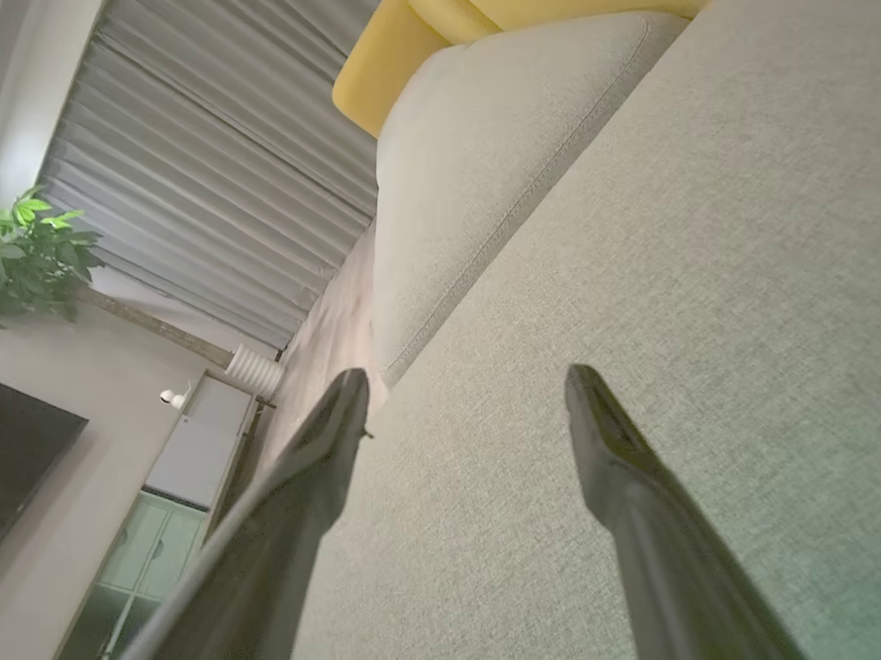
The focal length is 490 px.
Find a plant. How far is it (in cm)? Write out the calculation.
Position in the image: (30, 260)
Edge pixels: (20, 196), (33, 311)
Span in the image = √((33 − 20)² + (311 − 196)²) = 116 px
Physical span ≈ 69.4 cm
Depth = focal length × physical span / span in the image = 490 × 69.4 / 116 = 293.2 cm
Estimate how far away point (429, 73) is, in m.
1.777
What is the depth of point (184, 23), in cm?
295.6
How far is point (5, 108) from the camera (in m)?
2.998
